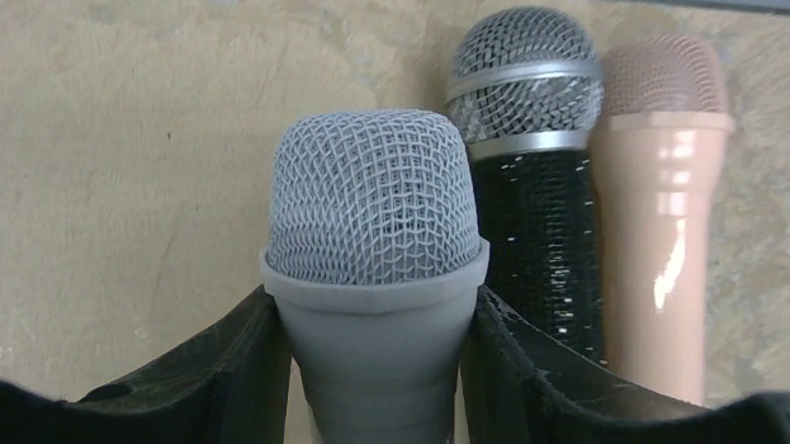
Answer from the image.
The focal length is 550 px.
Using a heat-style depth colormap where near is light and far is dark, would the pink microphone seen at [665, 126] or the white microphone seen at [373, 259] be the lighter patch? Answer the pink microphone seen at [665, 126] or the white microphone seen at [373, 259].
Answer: the white microphone
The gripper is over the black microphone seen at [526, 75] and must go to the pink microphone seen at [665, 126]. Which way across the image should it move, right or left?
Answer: right
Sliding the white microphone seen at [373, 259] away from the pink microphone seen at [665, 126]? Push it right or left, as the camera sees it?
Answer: left
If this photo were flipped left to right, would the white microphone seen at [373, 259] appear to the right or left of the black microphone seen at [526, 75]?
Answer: right
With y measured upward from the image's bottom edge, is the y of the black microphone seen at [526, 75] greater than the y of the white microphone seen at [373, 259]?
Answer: yes
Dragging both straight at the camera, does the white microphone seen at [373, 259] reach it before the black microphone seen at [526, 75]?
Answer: yes
